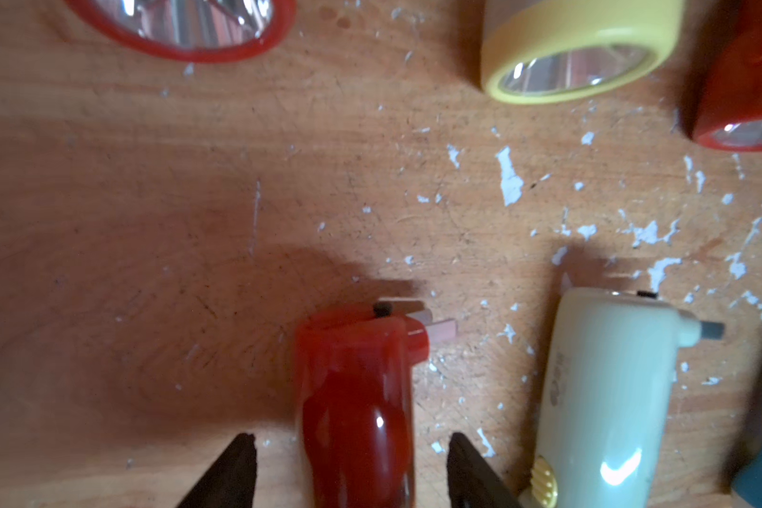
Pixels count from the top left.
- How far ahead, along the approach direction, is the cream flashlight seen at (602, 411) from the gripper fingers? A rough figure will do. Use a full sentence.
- Counting only the direction the gripper points, the cream flashlight seen at (602, 411) is ahead of the jaw tips by 0.02 m.
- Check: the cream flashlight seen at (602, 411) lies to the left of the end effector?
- no
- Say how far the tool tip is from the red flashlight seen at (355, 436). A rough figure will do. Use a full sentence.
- Measured at the fingertips, my distance to the red flashlight seen at (355, 436) is 0.02 m.
